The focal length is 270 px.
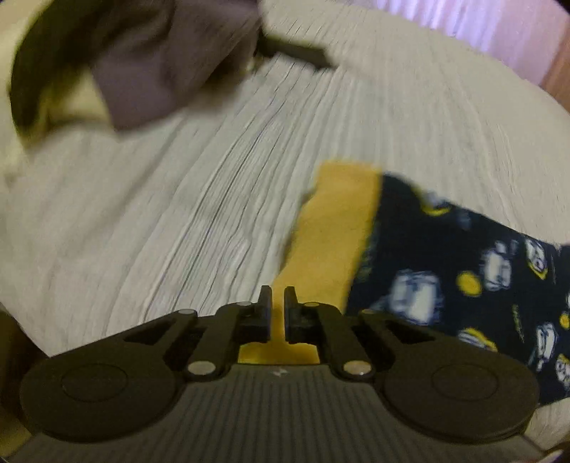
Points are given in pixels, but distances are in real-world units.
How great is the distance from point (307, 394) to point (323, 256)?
0.152m

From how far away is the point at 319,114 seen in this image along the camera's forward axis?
35.4 centimetres

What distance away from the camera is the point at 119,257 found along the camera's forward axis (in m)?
0.206

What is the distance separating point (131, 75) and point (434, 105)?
52.9 centimetres

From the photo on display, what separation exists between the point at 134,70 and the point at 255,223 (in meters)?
0.217

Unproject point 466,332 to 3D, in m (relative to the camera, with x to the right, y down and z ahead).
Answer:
(0.165, 0.093, 0.180)

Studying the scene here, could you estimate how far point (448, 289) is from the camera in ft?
0.650

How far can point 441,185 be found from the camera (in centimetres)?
31.0

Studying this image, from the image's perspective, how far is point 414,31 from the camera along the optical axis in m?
0.700

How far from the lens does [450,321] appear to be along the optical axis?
7.26 inches

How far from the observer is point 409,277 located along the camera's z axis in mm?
198

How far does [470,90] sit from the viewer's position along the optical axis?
51.0 cm

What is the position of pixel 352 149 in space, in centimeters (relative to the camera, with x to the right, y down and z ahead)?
(9.1, -10.1, 31.7)

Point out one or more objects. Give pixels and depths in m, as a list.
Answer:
- grey garment [167, 67]: 0.231 m

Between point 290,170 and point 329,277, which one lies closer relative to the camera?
point 329,277

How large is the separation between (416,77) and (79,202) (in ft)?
2.195

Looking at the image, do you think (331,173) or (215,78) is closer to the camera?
(331,173)

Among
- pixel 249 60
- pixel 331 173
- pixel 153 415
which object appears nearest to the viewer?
pixel 153 415
